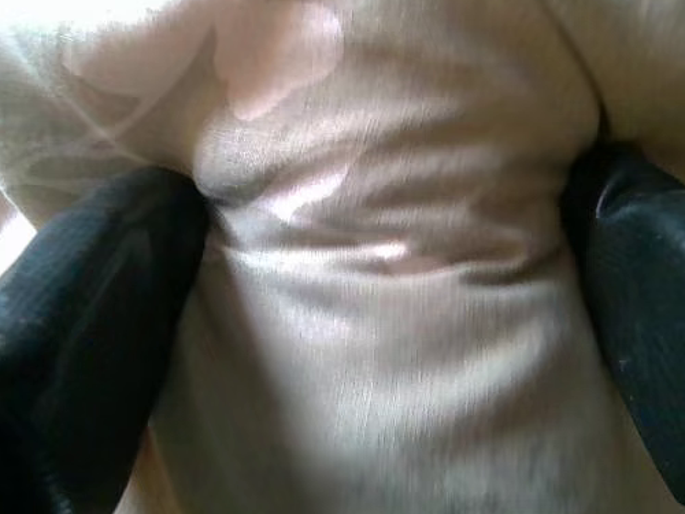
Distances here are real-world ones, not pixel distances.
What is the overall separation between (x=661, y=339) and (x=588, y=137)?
30 mm

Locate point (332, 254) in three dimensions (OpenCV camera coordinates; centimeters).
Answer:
(-0.1, 0.0, 7.6)

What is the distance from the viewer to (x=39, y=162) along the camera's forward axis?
84mm

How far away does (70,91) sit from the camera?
0.076 m

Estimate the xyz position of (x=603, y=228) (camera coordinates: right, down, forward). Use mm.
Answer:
(36, -4, 73)

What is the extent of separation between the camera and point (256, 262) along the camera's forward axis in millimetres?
81

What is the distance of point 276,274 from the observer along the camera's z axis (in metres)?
0.079

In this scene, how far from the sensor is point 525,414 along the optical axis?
7.1 cm

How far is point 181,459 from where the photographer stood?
3.16 inches

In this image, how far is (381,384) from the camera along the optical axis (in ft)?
0.233

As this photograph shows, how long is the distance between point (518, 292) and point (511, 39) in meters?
0.033

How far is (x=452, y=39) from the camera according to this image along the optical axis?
6.6cm

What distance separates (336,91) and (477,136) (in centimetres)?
1.9

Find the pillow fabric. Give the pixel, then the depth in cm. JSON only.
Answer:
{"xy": [378, 306], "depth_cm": 7.3}
